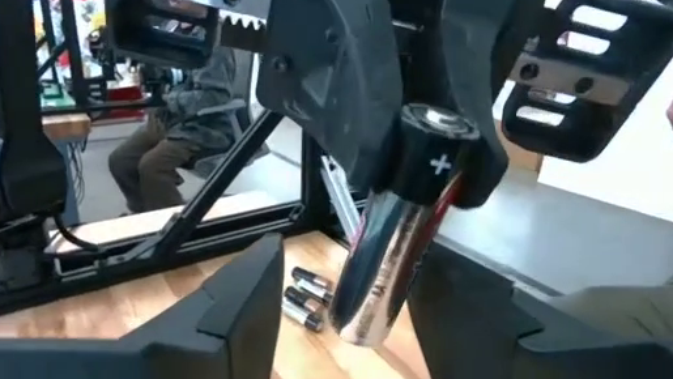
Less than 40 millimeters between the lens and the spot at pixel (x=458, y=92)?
nope
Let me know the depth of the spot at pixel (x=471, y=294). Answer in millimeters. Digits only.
74
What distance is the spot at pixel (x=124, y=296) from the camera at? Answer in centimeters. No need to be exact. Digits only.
45
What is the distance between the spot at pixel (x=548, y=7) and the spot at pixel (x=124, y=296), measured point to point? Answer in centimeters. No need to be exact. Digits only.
46
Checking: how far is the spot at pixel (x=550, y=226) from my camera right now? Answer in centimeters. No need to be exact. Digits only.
259
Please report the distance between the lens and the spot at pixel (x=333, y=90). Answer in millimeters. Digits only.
96
